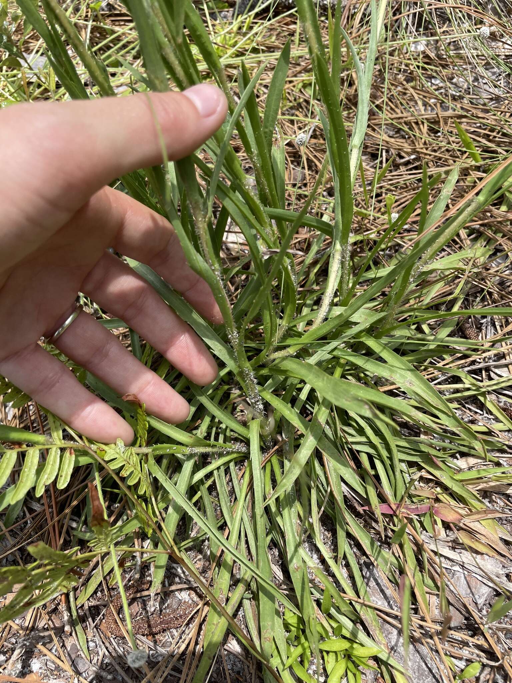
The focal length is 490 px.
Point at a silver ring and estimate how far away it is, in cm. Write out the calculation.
Location: (65, 324)
Opposite edges: (48, 343), (82, 305)
Span in the image = sqrt((82 - 48)**2 + (343 - 305)**2) = 51 px
Physical span ~ 2.0 cm
Depth = focal length * physical span / span in the image = 490 * 2.0 / 51 = 19.2 cm
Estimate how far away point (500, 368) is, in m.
0.222
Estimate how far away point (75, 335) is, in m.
0.195
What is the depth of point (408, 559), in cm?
18.0
